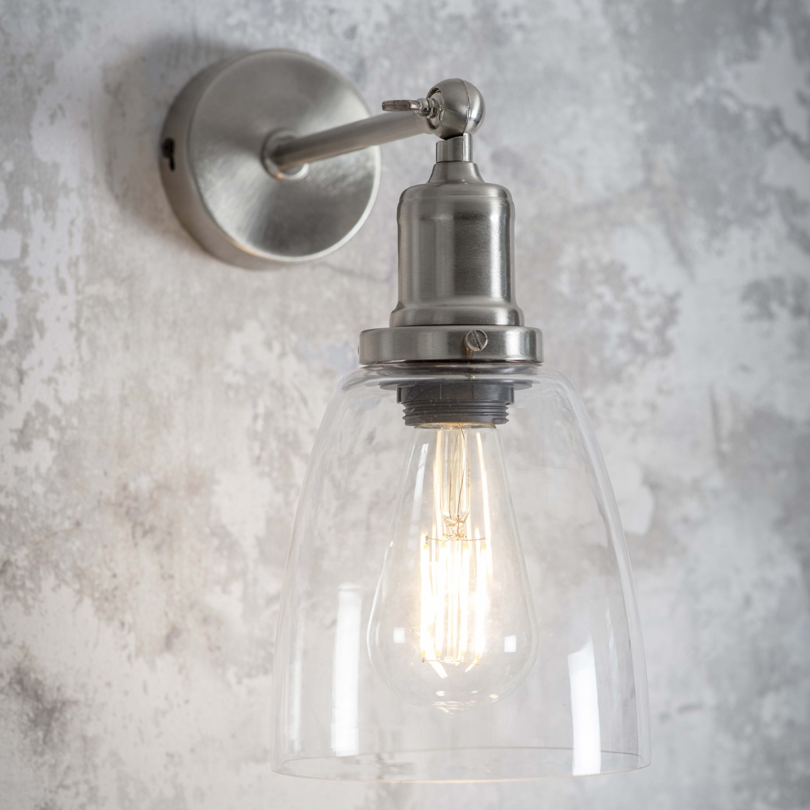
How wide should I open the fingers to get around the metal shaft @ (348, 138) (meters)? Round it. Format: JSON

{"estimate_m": 0.01}

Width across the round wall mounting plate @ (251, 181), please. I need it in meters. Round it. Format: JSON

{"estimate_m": 0.10}

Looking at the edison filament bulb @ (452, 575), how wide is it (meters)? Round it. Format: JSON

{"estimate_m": 0.05}

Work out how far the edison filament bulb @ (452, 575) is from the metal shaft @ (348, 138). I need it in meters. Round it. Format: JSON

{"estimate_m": 0.20}

